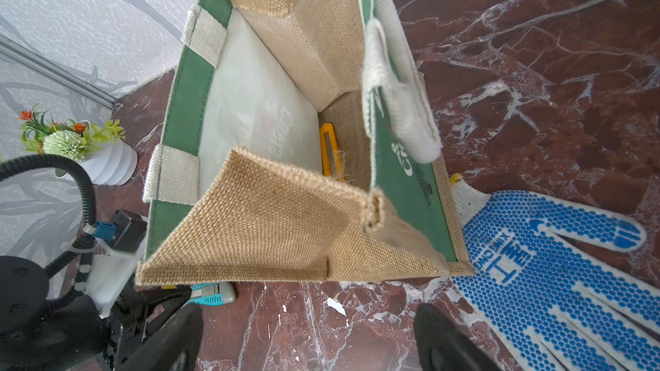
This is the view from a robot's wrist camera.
[request] The distance from the gripper fingertips to the pouch at <266, 224> is what? A rough figure will do.
[reply] About 85mm
